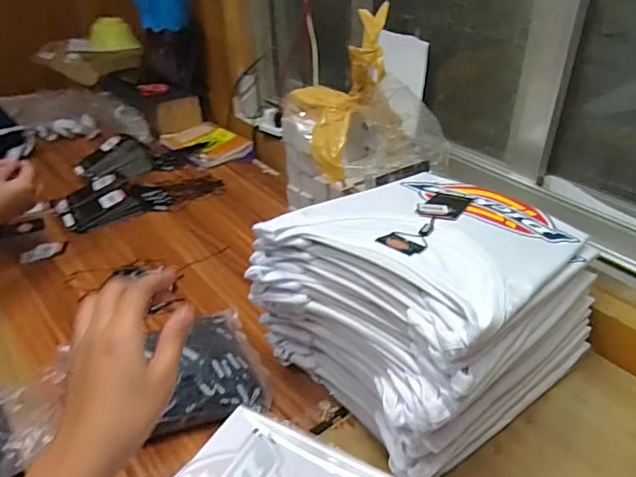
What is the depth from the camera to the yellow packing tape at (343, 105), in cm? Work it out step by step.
Edges: (388, 1), (320, 172)
True size across the line of sight: about 26.9 cm
Apparent size = sqrt((388 - 320)^2 + (172 - 1)^2) = 184 px
Focal length: about 490 px
Distance = focal length * true size / apparent size = 490 * 26.9 / 184 = 71.6 cm
